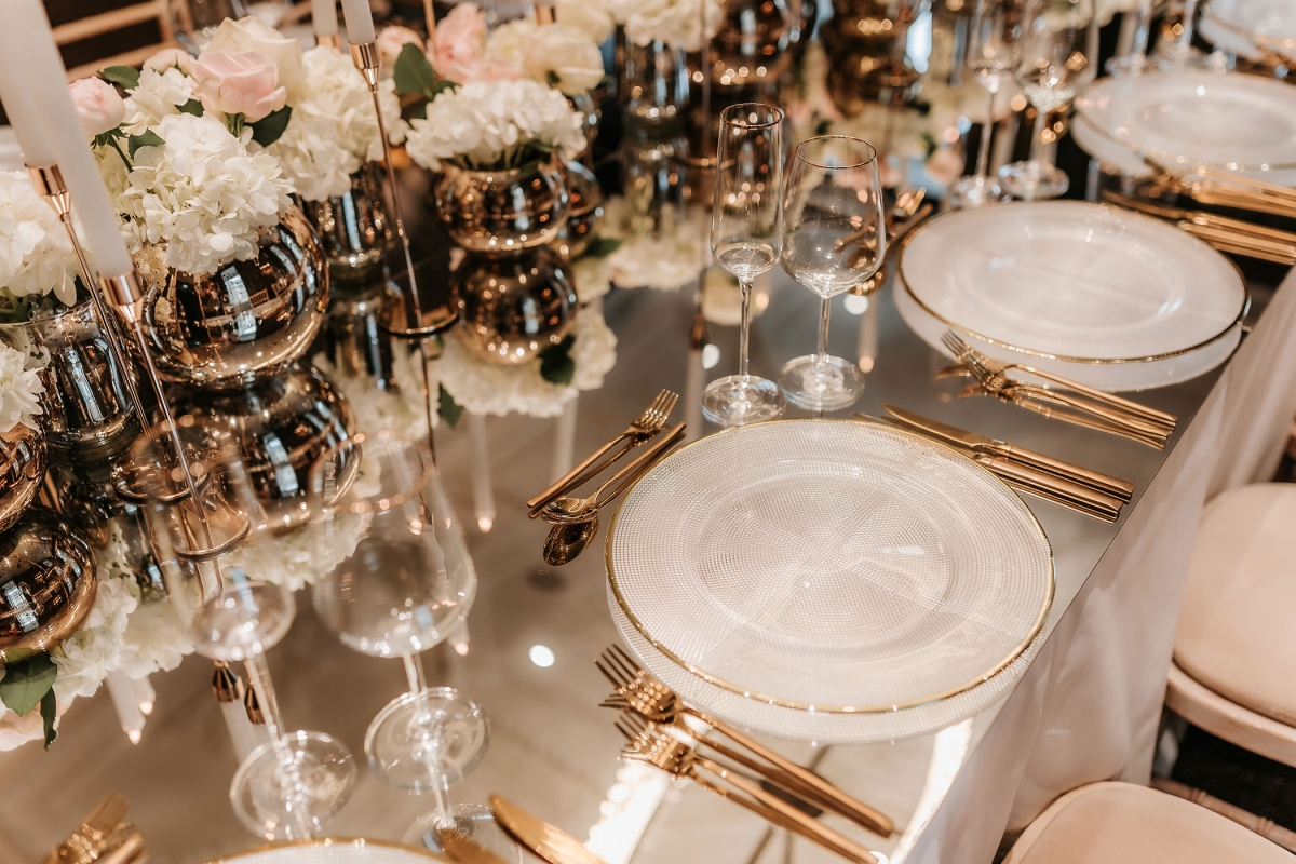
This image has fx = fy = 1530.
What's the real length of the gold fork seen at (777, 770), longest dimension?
21.9 cm
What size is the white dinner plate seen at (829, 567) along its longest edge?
30.7 cm
